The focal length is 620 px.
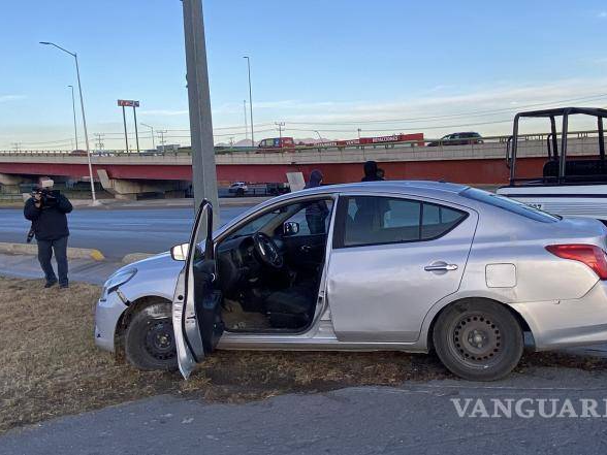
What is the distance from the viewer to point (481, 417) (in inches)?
155

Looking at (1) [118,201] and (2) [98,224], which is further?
(1) [118,201]

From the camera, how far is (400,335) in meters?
4.59

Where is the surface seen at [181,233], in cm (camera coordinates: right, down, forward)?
(-354, 18, 1813)

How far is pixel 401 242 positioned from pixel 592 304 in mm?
1386

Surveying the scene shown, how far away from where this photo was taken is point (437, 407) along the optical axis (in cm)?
414

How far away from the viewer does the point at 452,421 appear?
154 inches

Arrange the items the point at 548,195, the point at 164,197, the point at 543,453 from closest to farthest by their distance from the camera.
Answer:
the point at 543,453 → the point at 548,195 → the point at 164,197

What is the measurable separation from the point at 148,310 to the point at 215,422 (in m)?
1.36

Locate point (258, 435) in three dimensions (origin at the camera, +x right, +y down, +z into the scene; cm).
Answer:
(-28, 129, 387)

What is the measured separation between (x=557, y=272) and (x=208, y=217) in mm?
2587

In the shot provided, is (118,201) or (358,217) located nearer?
(358,217)

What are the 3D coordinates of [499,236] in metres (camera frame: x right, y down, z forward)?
(1.40, 0.07, 4.44)

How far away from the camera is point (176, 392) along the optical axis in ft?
15.4

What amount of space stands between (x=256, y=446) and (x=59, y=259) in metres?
6.40

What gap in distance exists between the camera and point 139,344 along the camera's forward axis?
513cm

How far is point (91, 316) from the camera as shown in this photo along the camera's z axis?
7.28m

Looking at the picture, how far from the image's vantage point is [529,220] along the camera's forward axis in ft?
14.9

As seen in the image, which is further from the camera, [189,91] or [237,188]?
[237,188]

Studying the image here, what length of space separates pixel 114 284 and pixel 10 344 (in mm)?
1787

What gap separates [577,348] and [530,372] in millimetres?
417

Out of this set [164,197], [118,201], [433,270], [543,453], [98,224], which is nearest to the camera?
[543,453]

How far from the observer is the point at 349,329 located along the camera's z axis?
465cm
